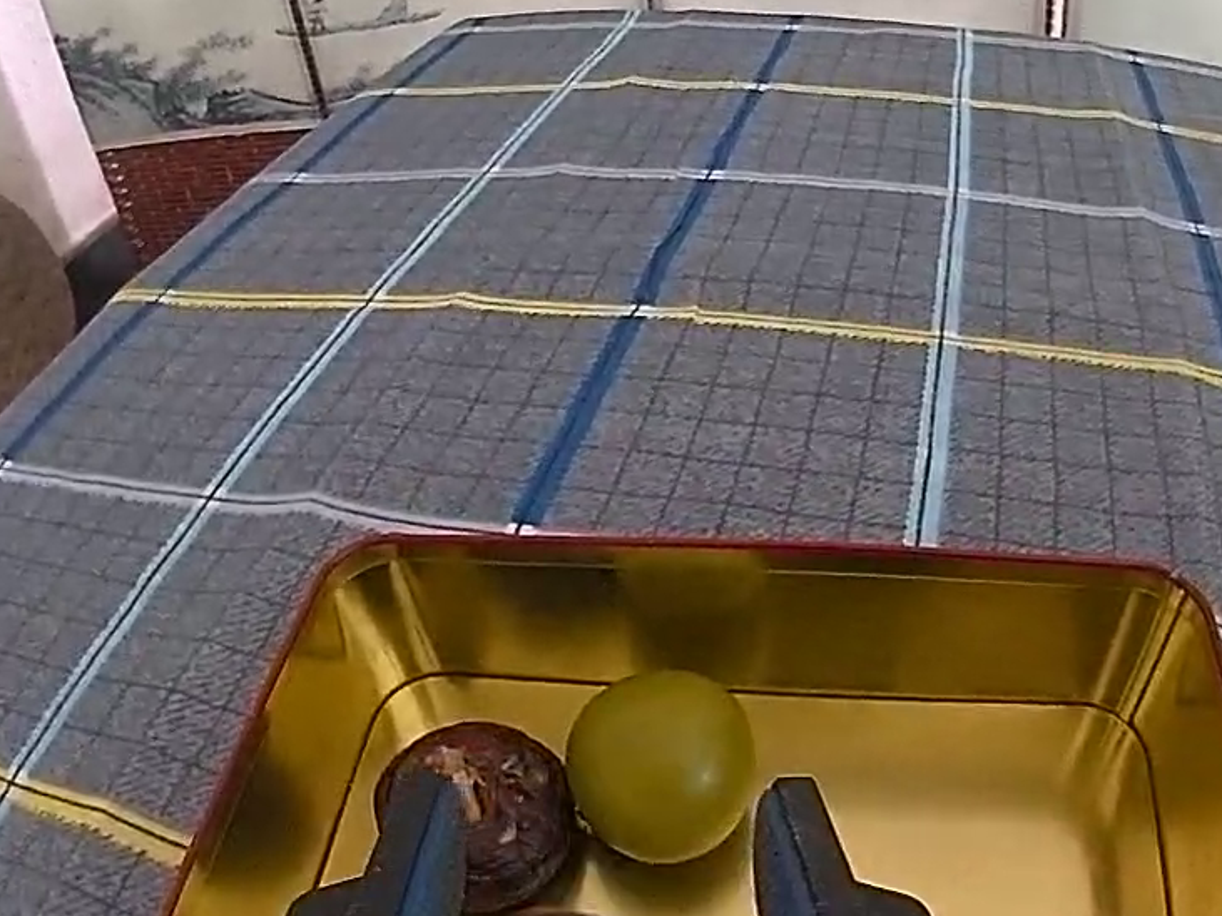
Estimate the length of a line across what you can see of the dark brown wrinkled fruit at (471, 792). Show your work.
Physical size: about 3.7 cm
Edge pixels: (420, 739), (555, 881)
Apparent size = sqrt((555 - 420)^2 + (881 - 739)^2) = 196 px
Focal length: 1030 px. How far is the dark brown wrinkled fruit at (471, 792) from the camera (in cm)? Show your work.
Distance = focal length * physical size / apparent size = 1030 * 3.7 / 196 = 19.4 cm
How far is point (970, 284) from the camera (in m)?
0.330
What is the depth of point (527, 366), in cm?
32.3
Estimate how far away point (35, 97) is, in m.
1.387
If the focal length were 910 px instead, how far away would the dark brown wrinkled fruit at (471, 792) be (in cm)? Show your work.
Distance = focal length * physical size / apparent size = 910 * 3.7 / 196 = 17.2 cm
